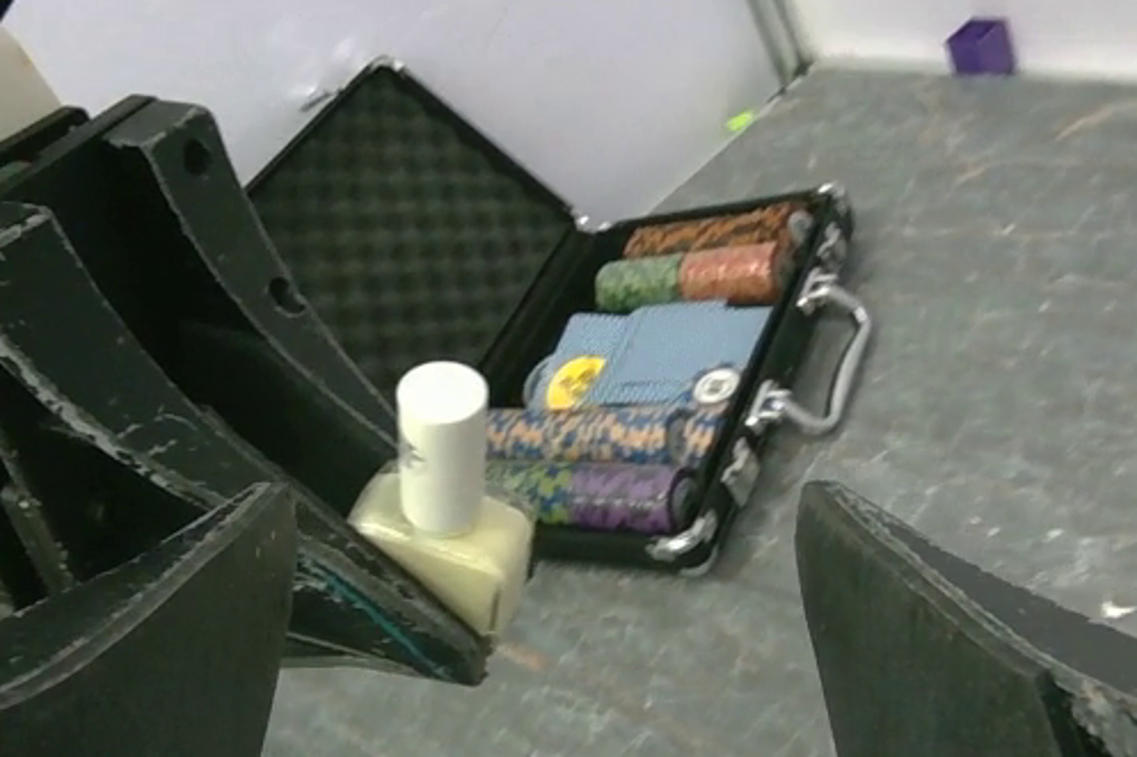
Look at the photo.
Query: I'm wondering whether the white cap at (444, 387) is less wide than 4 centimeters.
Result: Yep.
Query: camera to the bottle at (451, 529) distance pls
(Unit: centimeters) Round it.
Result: 19 centimeters.
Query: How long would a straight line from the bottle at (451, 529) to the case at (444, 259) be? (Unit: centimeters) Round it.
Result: 55 centimeters.
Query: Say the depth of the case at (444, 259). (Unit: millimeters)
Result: 723 millimeters.
